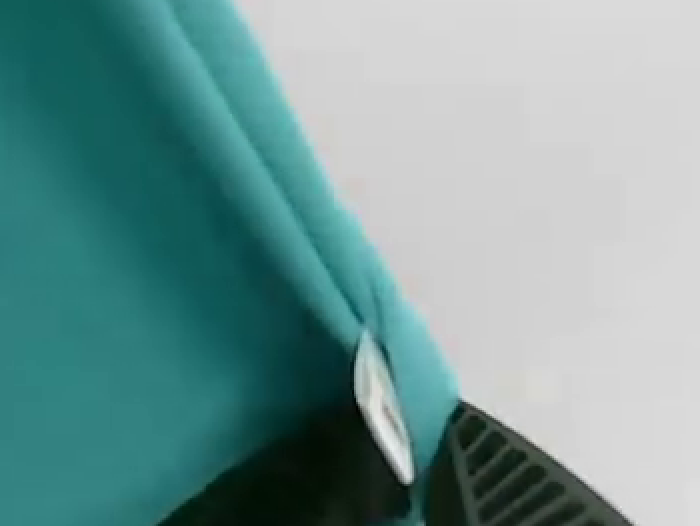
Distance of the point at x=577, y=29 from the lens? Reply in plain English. 15.6 inches.
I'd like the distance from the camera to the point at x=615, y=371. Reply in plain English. About 14.9 inches.
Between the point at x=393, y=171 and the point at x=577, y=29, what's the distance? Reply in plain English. Roughly 4.1 inches in a straight line.
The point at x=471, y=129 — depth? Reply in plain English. Its depth is about 15.9 inches.
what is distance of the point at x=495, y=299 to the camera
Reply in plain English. Its depth is about 15.5 inches.
